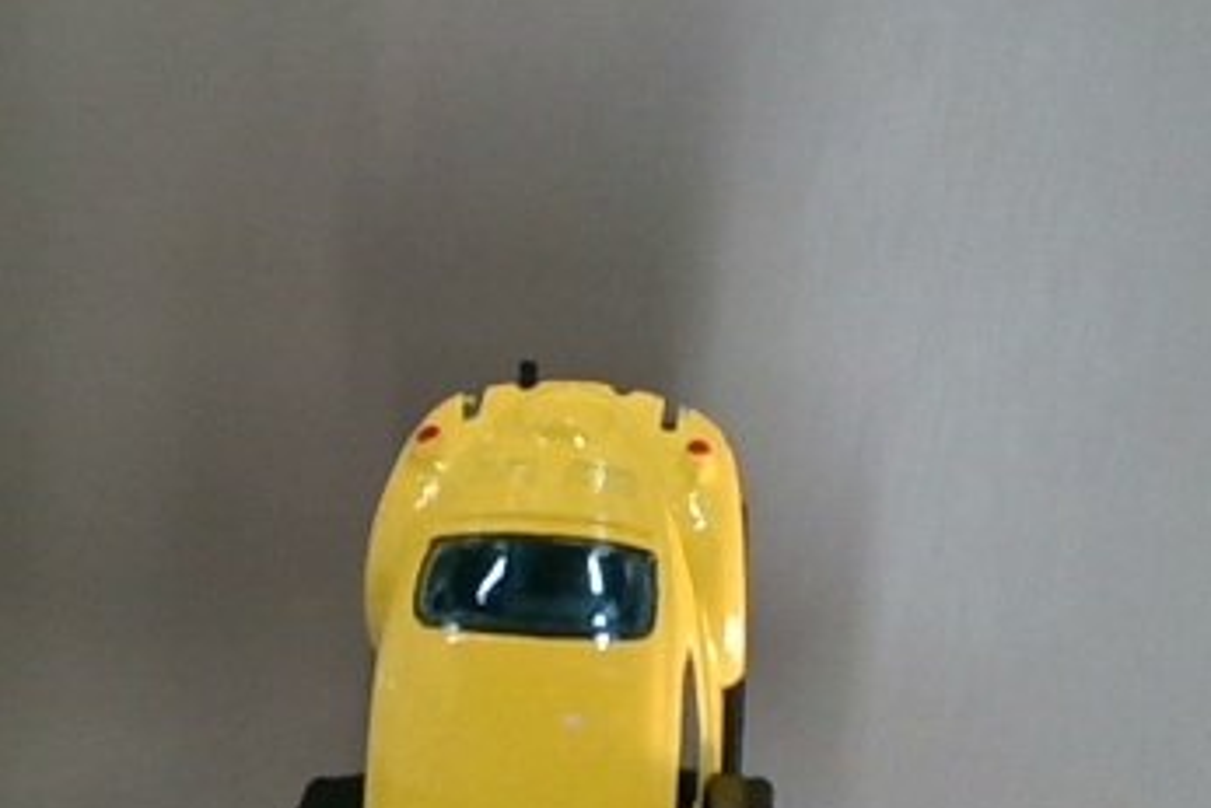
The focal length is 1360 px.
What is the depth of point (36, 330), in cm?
20.2
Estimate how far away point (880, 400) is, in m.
0.200
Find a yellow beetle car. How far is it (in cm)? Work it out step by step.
Pixel: (558, 561)
Edge pixels: (369, 763), (712, 775)
Size in pixels = sqrt((712 - 369)^2 + (775 - 763)^2) = 343 px
True size ≈ 3.8 cm
Distance from the camera = focal length * true size / size in pixels = 1360 * 3.8 / 343 = 15.1 cm
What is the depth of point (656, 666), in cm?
14.4
